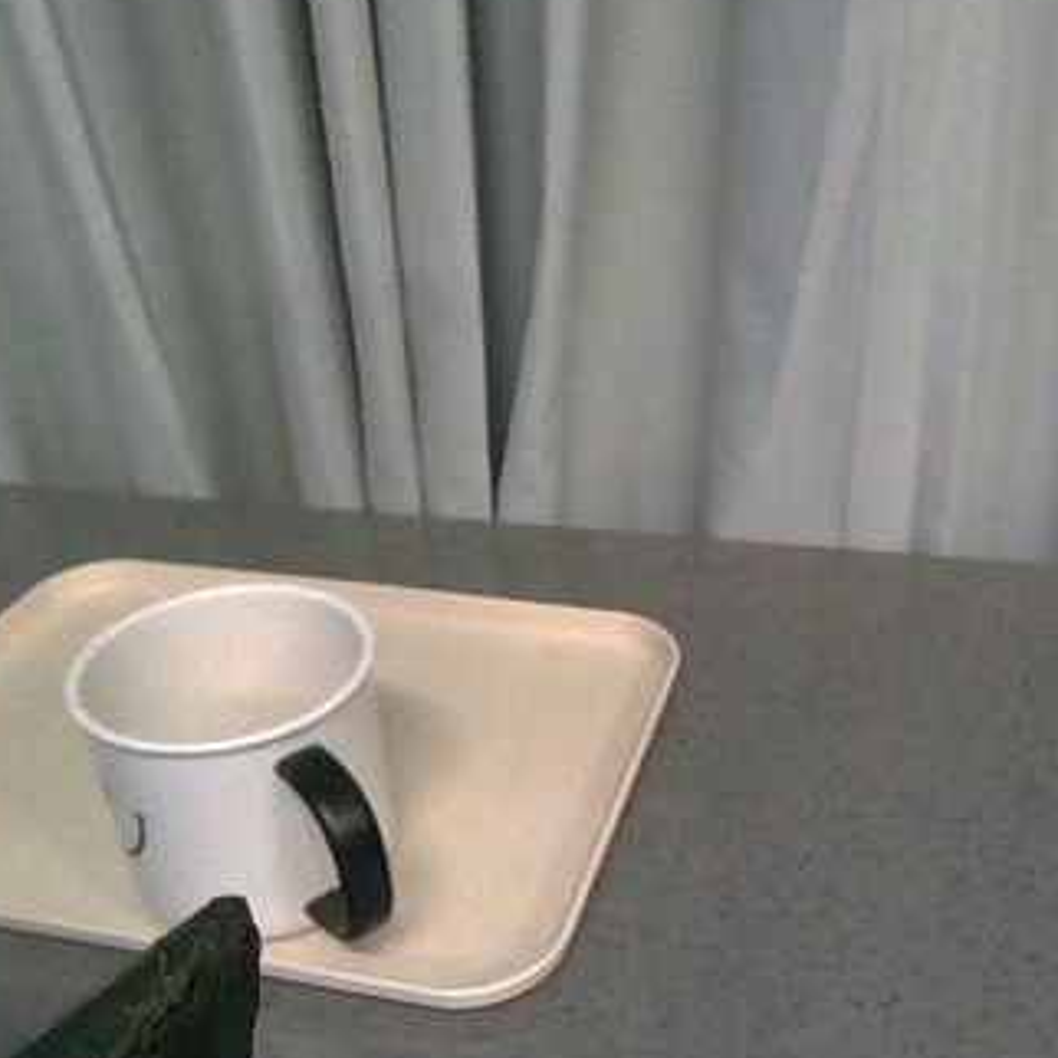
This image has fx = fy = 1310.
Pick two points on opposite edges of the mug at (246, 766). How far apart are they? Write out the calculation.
True size ≈ 8.4 cm
Opposite edges: (102, 783), (383, 751)
Size in the image = √((383 - 102)² + (783 - 751)²) = 283 px
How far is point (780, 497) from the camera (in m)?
0.64
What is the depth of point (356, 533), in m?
0.69
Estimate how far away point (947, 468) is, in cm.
62.9
